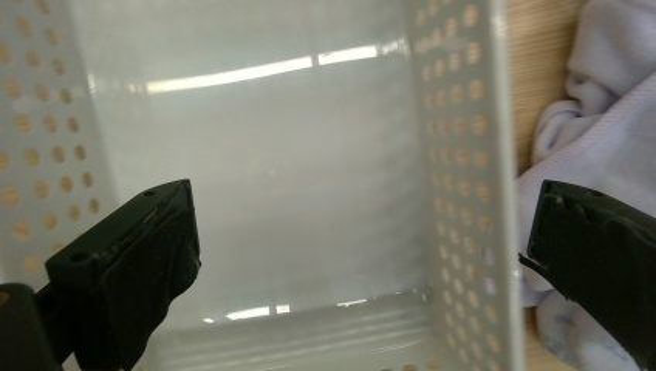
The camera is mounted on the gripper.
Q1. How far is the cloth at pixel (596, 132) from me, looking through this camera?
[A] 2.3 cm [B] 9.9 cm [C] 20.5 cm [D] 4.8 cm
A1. C

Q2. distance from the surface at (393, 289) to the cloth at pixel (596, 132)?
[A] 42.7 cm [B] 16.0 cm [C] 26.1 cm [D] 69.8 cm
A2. B

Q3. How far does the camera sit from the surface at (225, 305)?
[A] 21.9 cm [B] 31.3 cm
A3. A

